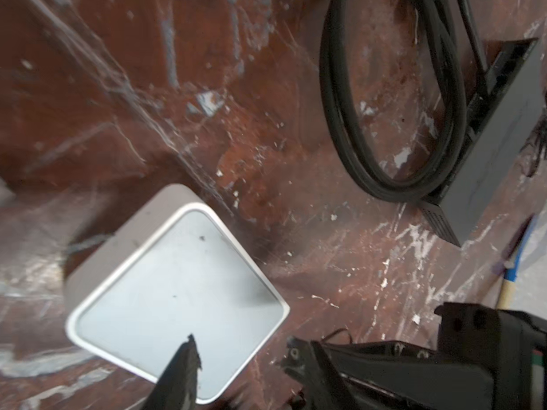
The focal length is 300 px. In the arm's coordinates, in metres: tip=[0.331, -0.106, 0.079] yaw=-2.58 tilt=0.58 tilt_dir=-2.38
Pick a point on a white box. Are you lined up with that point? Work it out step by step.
White box: pixel (171, 281)
Spot straight below the gripper: (188, 278)
Offset right in the image: about -0.008 m
Offset up in the image: about 0.002 m
Image right, in the arm's axes = (cos(yaw), sin(yaw)) = (cos(-2.58), sin(-2.58)) = (-0.846, -0.533)
Image up, in the arm's axes = (-sin(yaw), cos(yaw)) = (0.533, -0.846)
Move = offset right * image right + offset up * image up = -0.008 * (-0.846, -0.533) + 0.002 * (0.533, -0.846) = (0.008, 0.003) m
Target = tip + move = (0.331, -0.106) + (0.008, 0.003) = (0.339, -0.103) m
Distance to move = sqrt(0.008^2 + 0.003^2) = 0.009 m
Lined up (within 0.02 m)? 0.009 < 0.02, so yes
